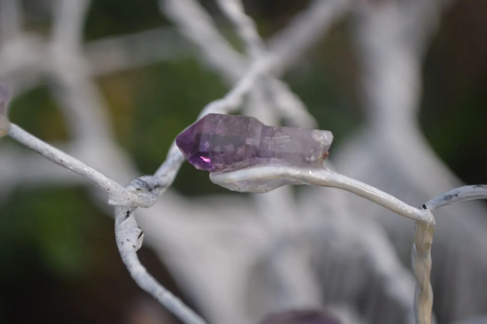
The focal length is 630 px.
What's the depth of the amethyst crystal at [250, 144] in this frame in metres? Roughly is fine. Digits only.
0.13
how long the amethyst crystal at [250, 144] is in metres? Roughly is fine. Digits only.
0.03
